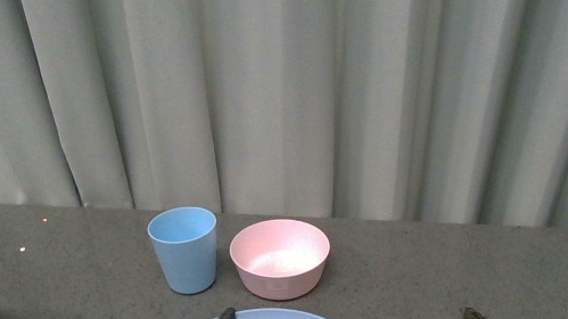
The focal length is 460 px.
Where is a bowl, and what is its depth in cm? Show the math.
Pixel: (278, 254)
Endpoints: (232, 259), (324, 259)
Span in pixels = 324 - 232 = 92 px
Physical span ~ 11.4 cm
Distance from the camera = focal length * physical span / span in pixels = 460 * 11.4 / 92 = 57.0 cm
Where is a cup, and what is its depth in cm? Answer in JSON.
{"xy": [182, 246], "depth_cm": 49.7}
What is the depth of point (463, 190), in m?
0.670
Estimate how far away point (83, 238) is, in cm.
65.4
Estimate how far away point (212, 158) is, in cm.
67.8
